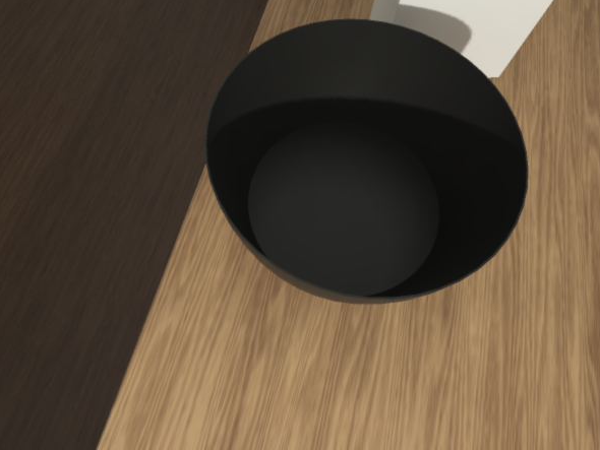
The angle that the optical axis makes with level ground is 68 deg.
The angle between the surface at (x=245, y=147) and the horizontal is 74 deg.
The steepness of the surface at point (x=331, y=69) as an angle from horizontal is 78 deg.
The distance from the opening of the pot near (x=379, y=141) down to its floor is 0.12 meters.
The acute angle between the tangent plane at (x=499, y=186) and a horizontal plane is 81 deg.
